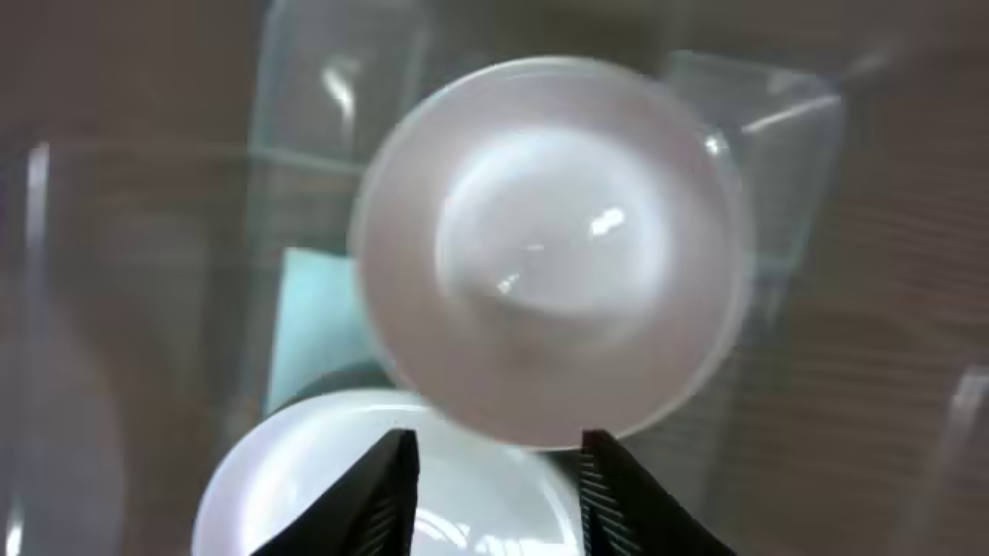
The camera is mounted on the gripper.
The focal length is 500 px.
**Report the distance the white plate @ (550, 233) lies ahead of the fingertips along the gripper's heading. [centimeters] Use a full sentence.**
The along-axis distance from the fingertips to the white plate @ (550, 233) works out to 13.4 cm.

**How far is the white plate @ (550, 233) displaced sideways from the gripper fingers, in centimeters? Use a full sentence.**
The side offset from the fingertips to the white plate @ (550, 233) works out to 2.6 cm right.

